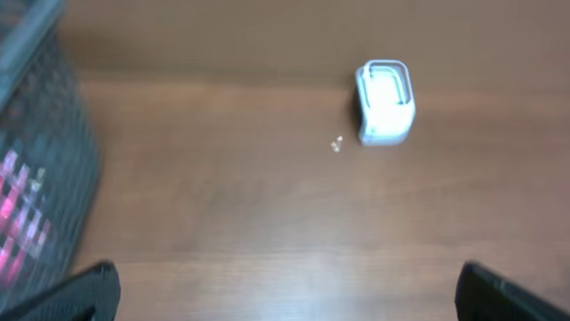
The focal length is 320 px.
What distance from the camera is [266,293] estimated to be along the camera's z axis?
43.2cm

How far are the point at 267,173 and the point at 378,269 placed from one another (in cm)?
23.8

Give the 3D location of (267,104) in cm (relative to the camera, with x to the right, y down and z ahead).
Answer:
(-3.7, -11.6, 67.2)

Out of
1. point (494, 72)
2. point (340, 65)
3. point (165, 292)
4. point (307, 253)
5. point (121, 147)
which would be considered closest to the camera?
point (165, 292)

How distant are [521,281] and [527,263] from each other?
0.128 feet

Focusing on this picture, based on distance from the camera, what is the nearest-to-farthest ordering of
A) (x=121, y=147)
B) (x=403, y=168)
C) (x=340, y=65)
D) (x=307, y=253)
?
(x=307, y=253) → (x=121, y=147) → (x=403, y=168) → (x=340, y=65)

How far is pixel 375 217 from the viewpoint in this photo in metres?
0.53

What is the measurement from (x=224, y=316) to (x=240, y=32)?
46.4 centimetres

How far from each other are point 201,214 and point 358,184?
0.903 feet

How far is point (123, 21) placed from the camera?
53.8cm

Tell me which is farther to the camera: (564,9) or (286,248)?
(564,9)

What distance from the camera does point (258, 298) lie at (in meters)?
0.43

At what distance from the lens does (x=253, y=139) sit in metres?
0.61

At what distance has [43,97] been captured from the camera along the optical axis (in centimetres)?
30.9

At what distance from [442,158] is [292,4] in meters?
0.41

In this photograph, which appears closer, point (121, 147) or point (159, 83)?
point (121, 147)

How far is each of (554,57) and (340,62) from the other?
0.47 metres

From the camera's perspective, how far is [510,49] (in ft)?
2.18

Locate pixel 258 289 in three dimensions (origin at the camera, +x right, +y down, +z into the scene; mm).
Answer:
(-36, 178, 434)

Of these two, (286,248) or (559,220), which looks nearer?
(286,248)

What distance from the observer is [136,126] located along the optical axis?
60.0 centimetres

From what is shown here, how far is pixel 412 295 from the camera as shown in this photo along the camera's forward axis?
453 millimetres

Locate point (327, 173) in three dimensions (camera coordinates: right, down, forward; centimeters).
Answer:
(7.6, 2.4, 57.9)
